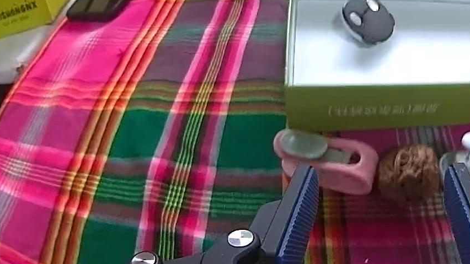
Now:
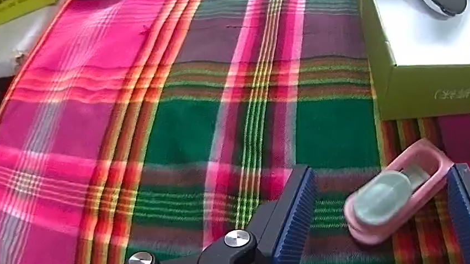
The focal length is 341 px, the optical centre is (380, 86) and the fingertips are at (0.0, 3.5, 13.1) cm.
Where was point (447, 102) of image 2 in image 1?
[342, 118]
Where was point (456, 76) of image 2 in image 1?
[347, 95]
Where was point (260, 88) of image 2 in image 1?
[200, 103]
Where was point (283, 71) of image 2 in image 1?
[220, 90]
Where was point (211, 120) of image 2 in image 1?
[160, 126]
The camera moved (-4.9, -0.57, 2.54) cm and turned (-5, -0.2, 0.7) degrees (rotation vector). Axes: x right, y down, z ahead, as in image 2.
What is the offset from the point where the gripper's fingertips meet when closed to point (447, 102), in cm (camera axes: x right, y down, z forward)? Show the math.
Match in image 1: (342, 118)
Lens distortion: small
Corrected for the turn = (342, 118) rotated by (5, 0.2, -0.7) degrees = (344, 89)
Parallax in x = 344 - 447 = -103 px
Pixels from centre = 344 - 380 = -36 px
Depth = (focal length × move right - pixels from centre × move ahead) / parallax = (341 × (-4.9) - (-36) × 2.54) / (-103) = (-1670.9 - (-91.44)) / (-103) = -1579.46 / (-103) = 15.3 cm
Right of the camera = (x - centre x) × depth / focal length = (447 - 380) × 15.3 / 341 = 3.0 cm
Down from the camera = (y - centre y) × depth / focal length = (102 - 86) × 15.3 / 341 = 0.7 cm
From the fingertips = (right, down, depth) - fingertips = (3.0, 0.7, 15.3) - (0.0, 3.5, 13.1) = (3.0, -2.8, 2.2) cm
Would closing now pinch that exact spot? no
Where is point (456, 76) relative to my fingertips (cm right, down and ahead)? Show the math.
Match in image 1: (347, 95)
Lens distortion: small
Corrected for the turn = (347, 95) rotated by (5, 0.2, -0.7) degrees = (348, 66)
Parallax in x = 348 - 456 = -108 px
Pixels from centre = 348 - 380 = -32 px
Depth = (focal length × move right - pixels from centre × move ahead) / parallax = (341 × (-4.9) - (-32) × 2.54) / (-108) = (-1670.9 - (-81.28)) / (-108) = -1589.62 / (-108) = 14.7 cm
Right of the camera = (x - centre x) × depth / focal length = (456 - 380) × 14.7 / 341 = 3.3 cm
Down from the camera = (y - centre y) × depth / focal length = (76 - 86) × 14.7 / 341 = -0.4 cm
From the fingertips = (right, down, depth) - fingertips = (3.3, -0.4, 14.7) - (0.0, 3.5, 13.1) = (3.3, -3.9, 1.6) cm
Would closing now pinch that exact spot? no
